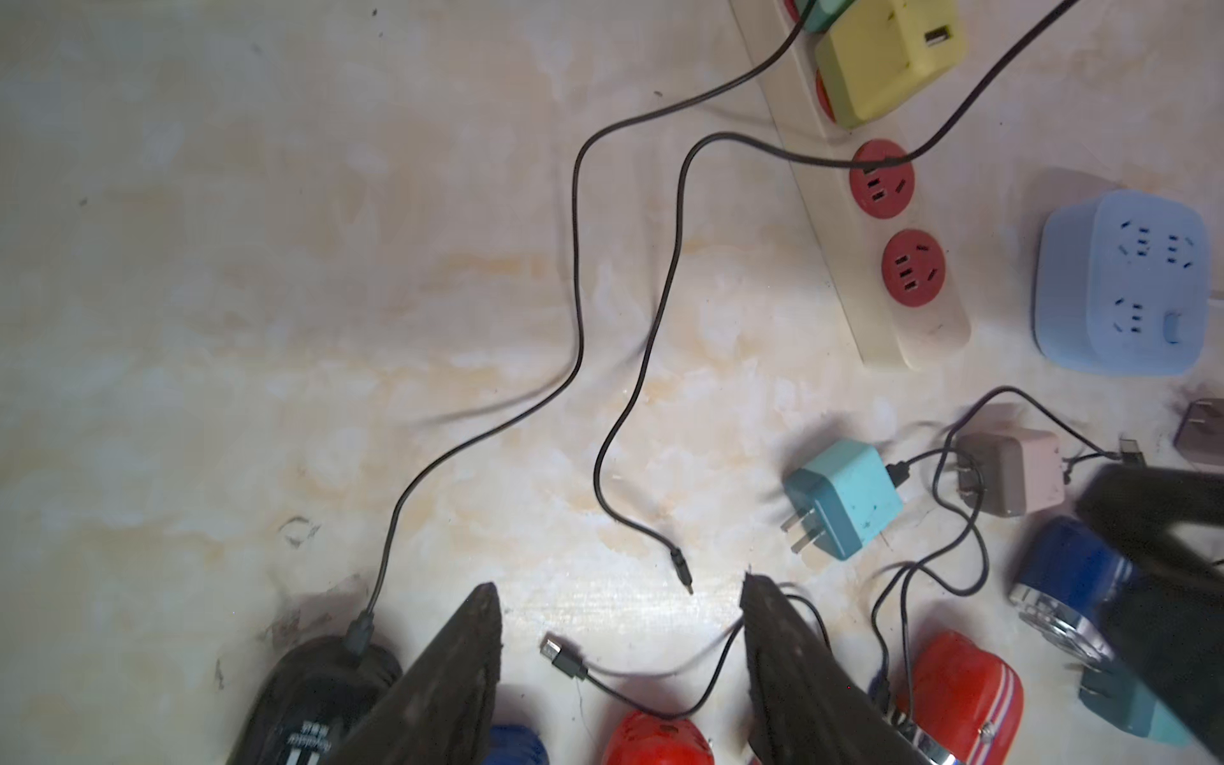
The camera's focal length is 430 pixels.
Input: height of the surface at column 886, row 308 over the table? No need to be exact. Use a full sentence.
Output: Measured up from the table, the surface at column 886, row 308 is at 3 centimeters.
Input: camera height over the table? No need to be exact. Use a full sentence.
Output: The camera is 21 centimeters above the table.
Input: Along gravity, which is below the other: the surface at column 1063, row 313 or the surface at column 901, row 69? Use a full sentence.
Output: The one that's lower is the surface at column 1063, row 313.
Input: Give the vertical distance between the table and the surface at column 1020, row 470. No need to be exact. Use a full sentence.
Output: The surface at column 1020, row 470 is 3 centimeters above the table.
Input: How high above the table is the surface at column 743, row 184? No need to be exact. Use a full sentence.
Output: The surface at column 743, row 184 is 0 centimeters above the table.
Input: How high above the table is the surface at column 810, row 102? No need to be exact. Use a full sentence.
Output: The surface at column 810, row 102 is 3 centimeters above the table.
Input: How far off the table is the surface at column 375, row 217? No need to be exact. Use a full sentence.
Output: Relative to the table, the height of the surface at column 375, row 217 is 0 centimeters.
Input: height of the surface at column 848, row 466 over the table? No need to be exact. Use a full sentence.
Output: The surface at column 848, row 466 is 2 centimeters above the table.
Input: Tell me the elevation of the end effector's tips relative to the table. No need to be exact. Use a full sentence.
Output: The fingertips are 12 centimeters off the table.
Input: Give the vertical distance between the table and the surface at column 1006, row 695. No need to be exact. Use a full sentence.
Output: Measured up from the table, the surface at column 1006, row 695 is at 3 centimeters.
